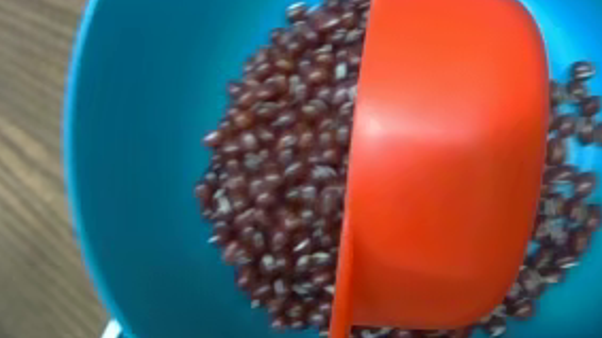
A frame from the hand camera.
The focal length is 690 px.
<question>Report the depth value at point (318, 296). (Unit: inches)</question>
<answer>8.1 in</answer>
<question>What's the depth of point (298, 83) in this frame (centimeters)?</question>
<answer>21.5 cm</answer>
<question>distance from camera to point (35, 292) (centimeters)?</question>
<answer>29.7 cm</answer>
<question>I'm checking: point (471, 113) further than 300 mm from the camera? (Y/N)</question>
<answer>N</answer>
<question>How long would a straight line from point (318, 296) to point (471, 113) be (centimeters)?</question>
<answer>10.6 cm</answer>
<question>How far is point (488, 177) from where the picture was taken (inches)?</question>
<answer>4.4 in</answer>
